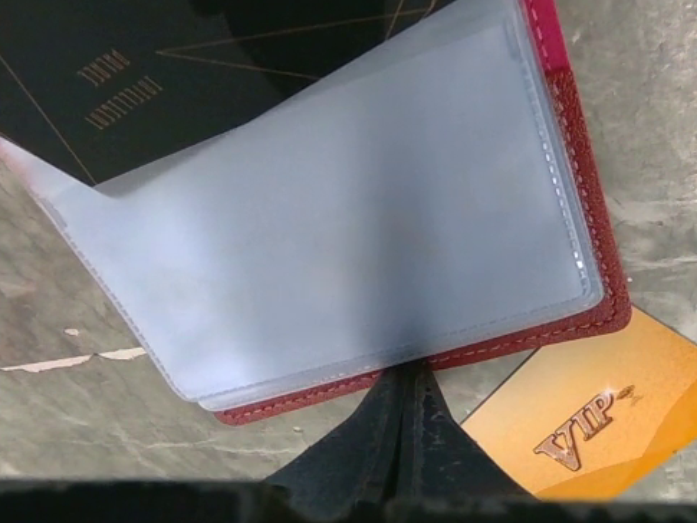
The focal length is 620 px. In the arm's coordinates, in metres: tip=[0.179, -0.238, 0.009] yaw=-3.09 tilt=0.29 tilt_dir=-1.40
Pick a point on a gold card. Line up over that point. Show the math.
Gold card: pixel (610, 398)
Where the gripper would land: (412, 370)
Gap right in the picture ≈ 0.050 m
Gap up in the picture ≈ -0.008 m
Picture right, in the arm's axes = (cos(yaw), sin(yaw)) = (cos(-3.09), sin(-3.09)) = (-0.999, -0.052)
Picture up, in the arm's axes = (-sin(yaw), cos(yaw)) = (0.052, -0.999)
Move = gap right × picture right + gap up × picture up = 0.050 × (-0.999, -0.052) + (-0.008) × (0.052, -0.999) = (-0.050, 0.005) m
Target = tip + move = (0.179, -0.238) + (-0.050, 0.005) = (0.129, -0.233) m
Distance to move = √((-0.050)² + 0.005²) = 0.050 m
Lined up before the move (within 0.02 m)? 0.050 ≥ 0.02, so no
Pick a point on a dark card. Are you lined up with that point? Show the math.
Dark card: pixel (105, 56)
Where the gripper would land: (412, 370)
Gap right in the picture ≈ -0.042 m
Gap up in the picture ≈ 0.078 m
Picture right, in the arm's axes = (cos(yaw), sin(yaw)) = (cos(-3.09), sin(-3.09)) = (-0.999, -0.052)
Picture up, in the arm's axes = (-sin(yaw), cos(yaw)) = (0.052, -0.999)
Move = gap right × picture right + gap up × picture up = -0.042 × (-0.999, -0.052) + 0.078 × (0.052, -0.999) = (0.046, -0.076) m
Target = tip + move = (0.179, -0.238) + (0.046, -0.076) = (0.225, -0.314) m
Distance to move = √(0.046² + (-0.076)²) = 0.089 m
Lined up (within 0.02 m)? 0.089 ≥ 0.02, so no
